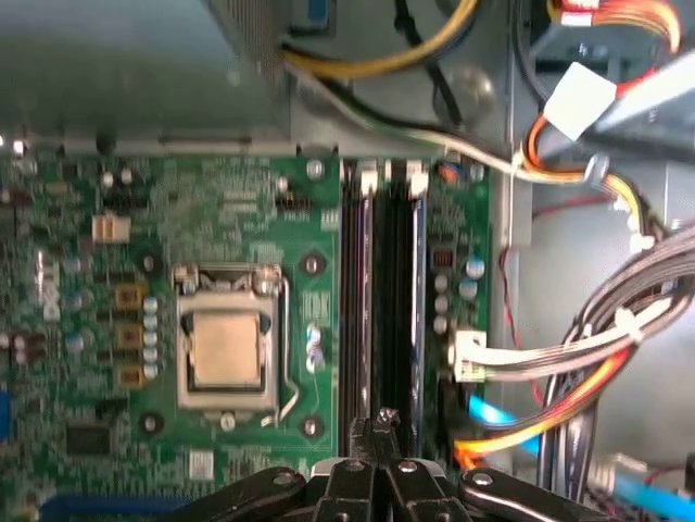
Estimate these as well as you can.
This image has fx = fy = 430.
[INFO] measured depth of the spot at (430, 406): 192 millimetres
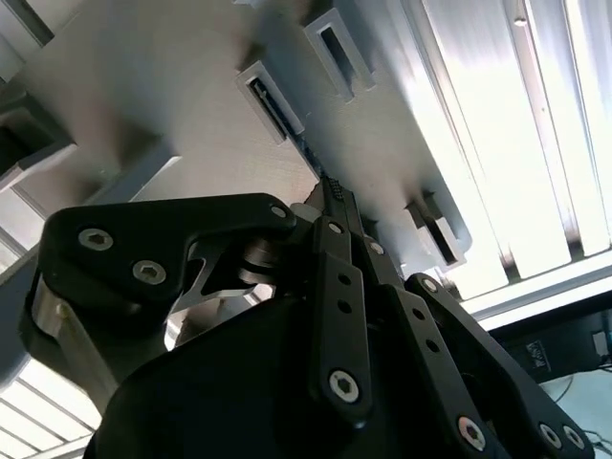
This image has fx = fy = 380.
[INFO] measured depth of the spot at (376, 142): 196 millimetres
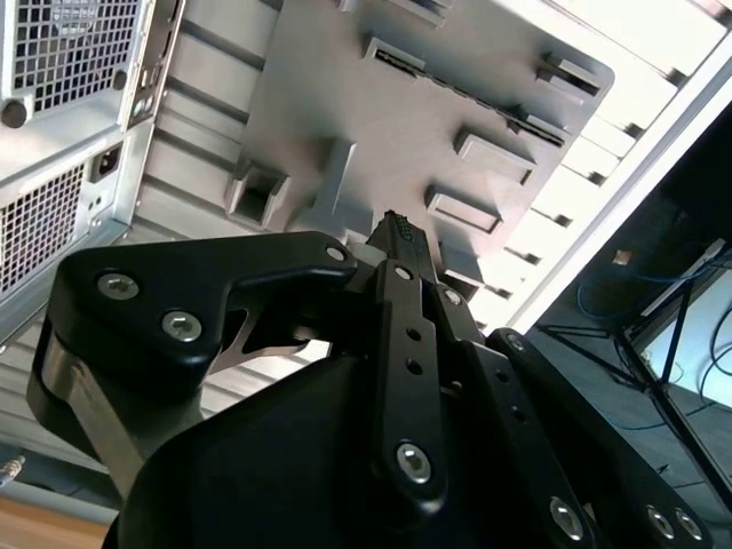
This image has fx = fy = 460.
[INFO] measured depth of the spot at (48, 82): 187 millimetres
